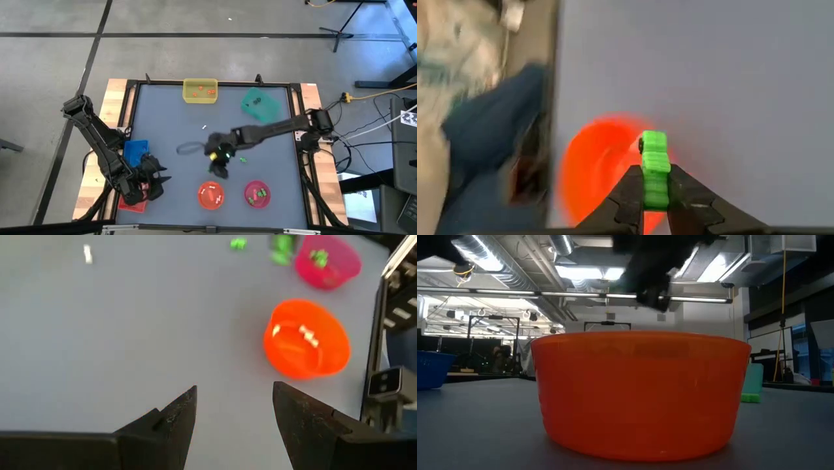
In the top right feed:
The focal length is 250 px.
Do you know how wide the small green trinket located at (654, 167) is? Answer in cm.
1.1 cm.
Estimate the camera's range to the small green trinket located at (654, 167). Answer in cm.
9.9 cm.
